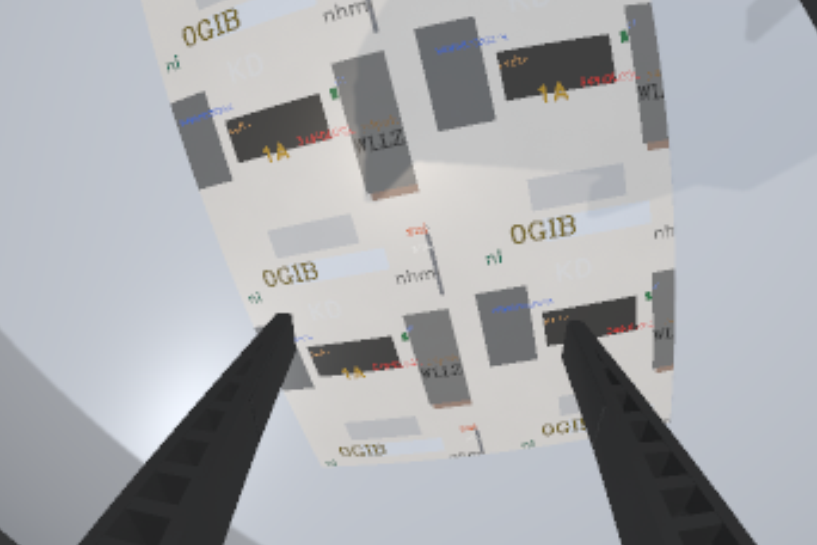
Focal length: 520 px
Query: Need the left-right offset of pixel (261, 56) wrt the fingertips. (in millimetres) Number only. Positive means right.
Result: -71
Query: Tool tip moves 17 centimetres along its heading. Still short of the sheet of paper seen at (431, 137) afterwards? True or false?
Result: False.
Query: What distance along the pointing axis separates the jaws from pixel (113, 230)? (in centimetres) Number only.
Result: 9.4
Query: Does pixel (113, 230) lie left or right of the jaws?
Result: left
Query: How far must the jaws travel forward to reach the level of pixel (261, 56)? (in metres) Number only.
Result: 0.084
